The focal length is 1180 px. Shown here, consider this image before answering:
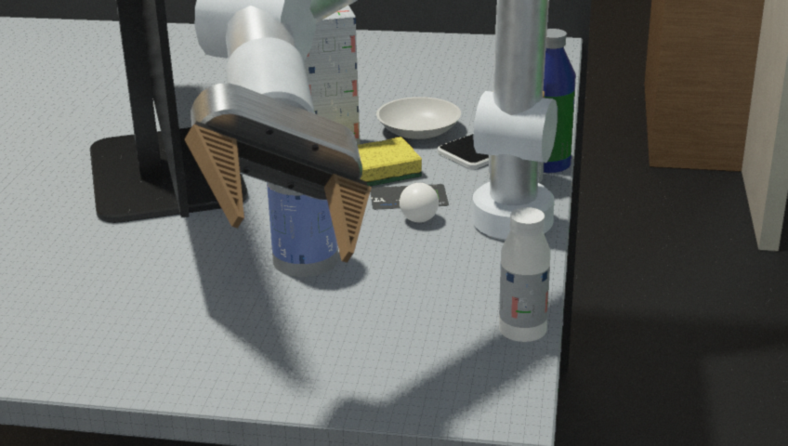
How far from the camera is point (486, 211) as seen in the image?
1236mm

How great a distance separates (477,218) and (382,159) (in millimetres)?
167

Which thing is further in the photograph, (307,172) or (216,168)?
(307,172)

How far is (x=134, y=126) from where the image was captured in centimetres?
133.5

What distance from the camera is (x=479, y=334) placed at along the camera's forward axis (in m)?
1.090

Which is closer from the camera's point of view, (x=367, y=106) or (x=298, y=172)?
(x=298, y=172)

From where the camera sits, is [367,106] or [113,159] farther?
[367,106]

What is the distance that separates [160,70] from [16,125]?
20.80 inches

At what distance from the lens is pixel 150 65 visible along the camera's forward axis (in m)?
1.311

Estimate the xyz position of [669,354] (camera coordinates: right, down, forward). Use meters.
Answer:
(0.498, 0.238, 2.127)

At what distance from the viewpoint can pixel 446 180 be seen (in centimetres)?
137.2

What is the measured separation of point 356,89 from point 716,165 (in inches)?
63.14

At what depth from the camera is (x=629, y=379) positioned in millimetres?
2063

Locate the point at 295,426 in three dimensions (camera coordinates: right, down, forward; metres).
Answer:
(-0.082, 0.170, 0.978)

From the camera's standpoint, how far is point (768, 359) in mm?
2109

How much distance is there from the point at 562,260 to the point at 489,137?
14.6cm

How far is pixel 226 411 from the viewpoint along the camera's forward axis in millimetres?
995
